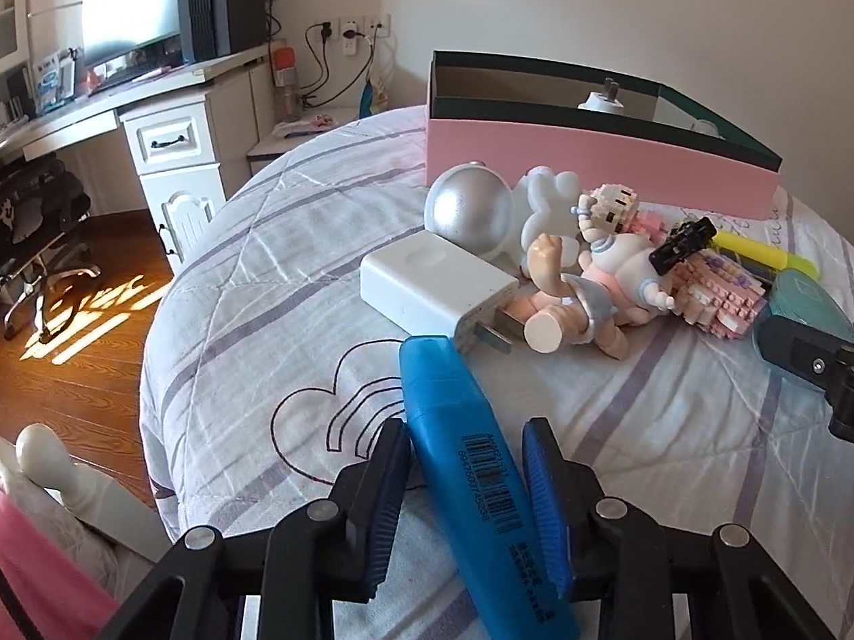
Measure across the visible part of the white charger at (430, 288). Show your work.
Physical size ≈ 5.4 cm
Endpoints: (367, 254), (494, 322)
Size in the image = √((494 - 367)² + (322 - 254)²) = 144 px
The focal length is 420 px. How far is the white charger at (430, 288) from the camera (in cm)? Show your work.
Distance from the camera = focal length × physical size / size in the image = 420 × 5.4 / 144 = 15.8 cm
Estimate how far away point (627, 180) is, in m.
0.26
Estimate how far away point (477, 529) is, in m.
0.09
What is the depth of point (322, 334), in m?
0.15
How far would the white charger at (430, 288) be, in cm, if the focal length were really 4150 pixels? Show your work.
Distance from the camera = focal length × physical size / size in the image = 4150 × 5.4 / 144 = 155.6 cm
